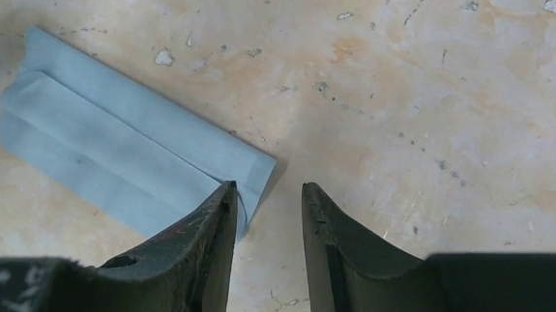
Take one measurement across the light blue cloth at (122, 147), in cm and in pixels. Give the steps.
Physical size ≈ 13.6 cm
Endpoints: (10, 85), (249, 219)
Apparent size = sqrt((249 - 10)^2 + (219 - 85)^2) = 274 px
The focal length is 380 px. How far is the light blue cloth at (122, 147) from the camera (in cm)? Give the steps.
Distance from the camera = focal length * physical size / apparent size = 380 * 13.6 / 274 = 18.9 cm
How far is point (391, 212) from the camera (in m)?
0.168
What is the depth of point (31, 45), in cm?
18.5
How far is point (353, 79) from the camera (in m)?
0.167
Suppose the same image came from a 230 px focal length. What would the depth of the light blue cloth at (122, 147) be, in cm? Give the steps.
Distance from the camera = focal length * physical size / apparent size = 230 * 13.6 / 274 = 11.4 cm
